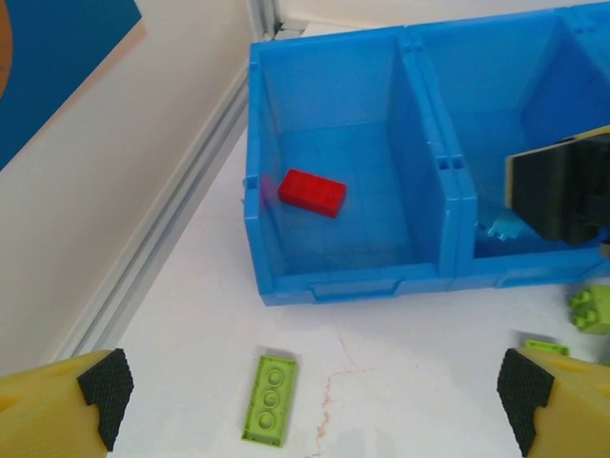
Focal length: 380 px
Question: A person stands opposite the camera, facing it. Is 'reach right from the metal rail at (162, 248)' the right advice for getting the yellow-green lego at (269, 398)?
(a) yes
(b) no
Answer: (b) no

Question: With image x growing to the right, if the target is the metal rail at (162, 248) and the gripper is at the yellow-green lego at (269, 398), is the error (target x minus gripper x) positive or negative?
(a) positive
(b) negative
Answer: (b) negative

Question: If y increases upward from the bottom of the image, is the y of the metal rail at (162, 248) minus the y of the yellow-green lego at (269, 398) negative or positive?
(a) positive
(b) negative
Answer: (a) positive

